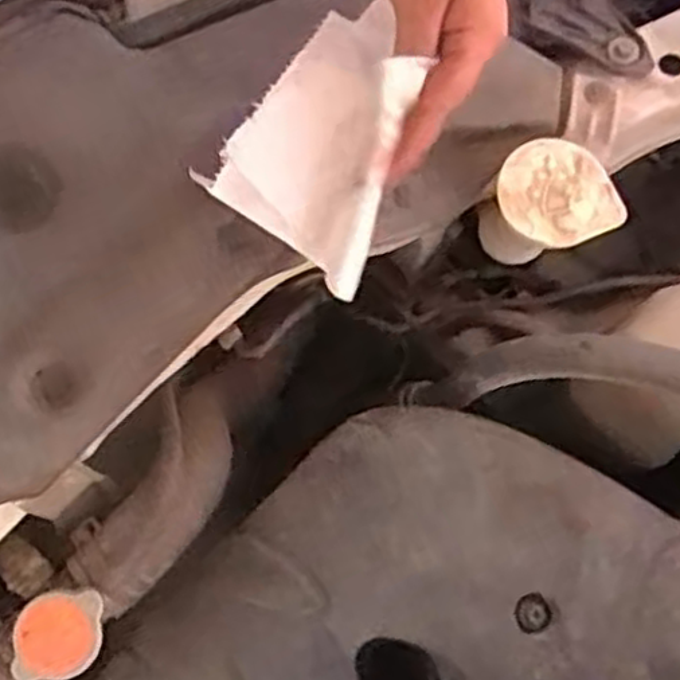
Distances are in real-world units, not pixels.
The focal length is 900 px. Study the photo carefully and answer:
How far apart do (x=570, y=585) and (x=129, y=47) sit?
1.332ft

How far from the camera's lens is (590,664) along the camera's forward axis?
472 mm

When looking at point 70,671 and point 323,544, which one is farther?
point 323,544

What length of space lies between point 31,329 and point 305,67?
207 millimetres

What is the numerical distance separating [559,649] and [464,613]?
50 millimetres

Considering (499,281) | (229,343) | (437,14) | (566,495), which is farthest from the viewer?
(499,281)

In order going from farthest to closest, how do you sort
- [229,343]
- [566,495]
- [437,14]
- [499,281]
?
[499,281] → [229,343] → [566,495] → [437,14]

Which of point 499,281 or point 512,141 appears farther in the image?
point 499,281

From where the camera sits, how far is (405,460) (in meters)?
0.52

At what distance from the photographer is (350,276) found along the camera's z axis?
1.535 feet

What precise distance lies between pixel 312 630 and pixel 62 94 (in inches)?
13.56

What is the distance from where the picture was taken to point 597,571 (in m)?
0.48

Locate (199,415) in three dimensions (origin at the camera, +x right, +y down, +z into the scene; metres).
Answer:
(-0.086, 0.046, 0.548)

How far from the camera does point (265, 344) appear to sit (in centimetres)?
59.3

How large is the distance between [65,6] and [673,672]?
50.8 cm

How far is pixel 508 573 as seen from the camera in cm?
48.8

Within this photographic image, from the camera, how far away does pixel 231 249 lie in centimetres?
48.3

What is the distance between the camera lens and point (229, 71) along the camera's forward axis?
21.43 inches

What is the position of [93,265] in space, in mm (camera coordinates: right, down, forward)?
(-142, -43, 509)

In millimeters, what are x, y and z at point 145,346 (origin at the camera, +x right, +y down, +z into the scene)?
(-105, 3, 480)

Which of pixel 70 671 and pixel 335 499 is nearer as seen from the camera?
pixel 70 671

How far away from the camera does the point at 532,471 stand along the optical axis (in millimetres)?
503

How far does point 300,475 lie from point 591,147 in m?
0.25
